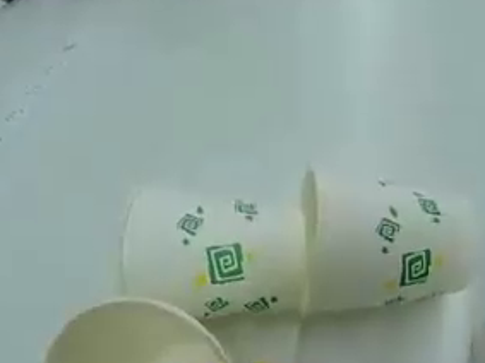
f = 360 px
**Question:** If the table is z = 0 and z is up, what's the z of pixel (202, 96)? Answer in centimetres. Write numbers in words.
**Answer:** Zero centimetres

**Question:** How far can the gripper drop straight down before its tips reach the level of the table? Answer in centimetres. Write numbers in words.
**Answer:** Seven centimetres

